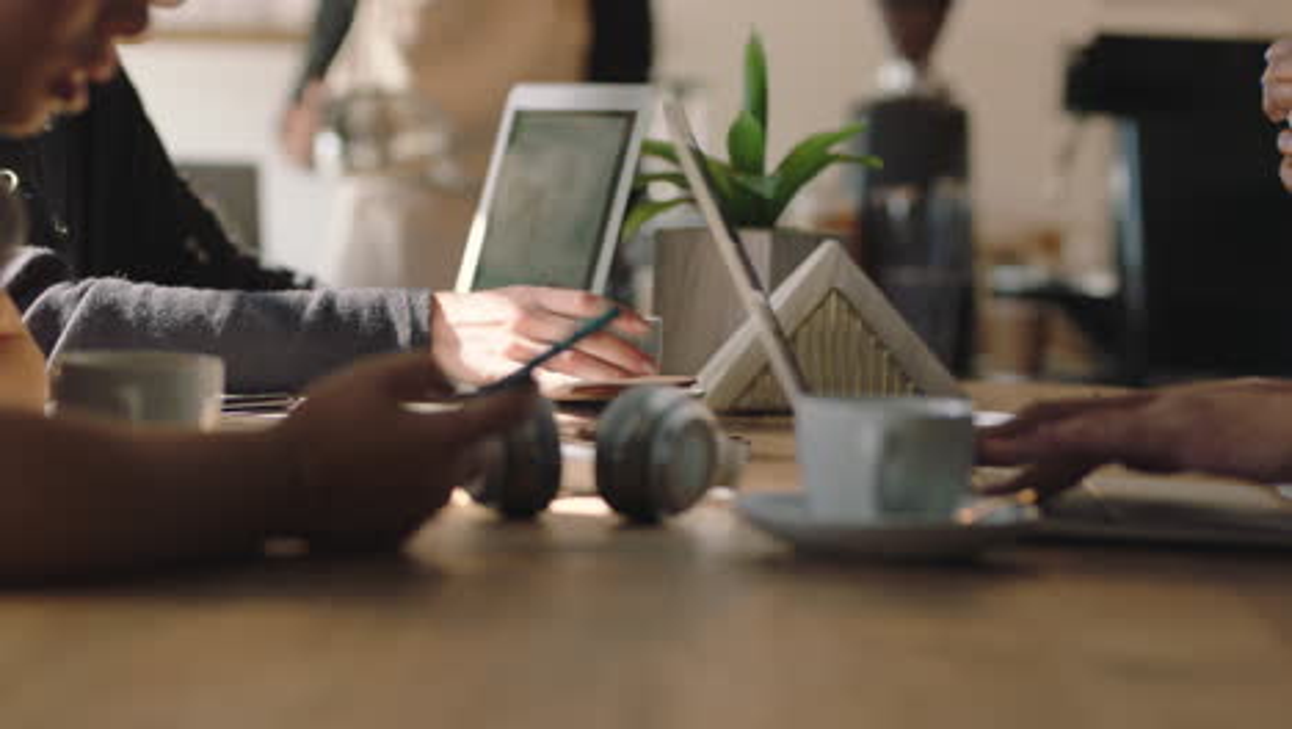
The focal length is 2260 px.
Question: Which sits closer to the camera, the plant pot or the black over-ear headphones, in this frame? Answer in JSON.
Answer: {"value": "black over-ear headphones"}

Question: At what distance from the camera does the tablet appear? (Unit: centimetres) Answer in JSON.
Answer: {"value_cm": 190}

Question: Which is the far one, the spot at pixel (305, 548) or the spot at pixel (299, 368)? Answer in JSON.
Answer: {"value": "spot at pixel (299, 368)"}

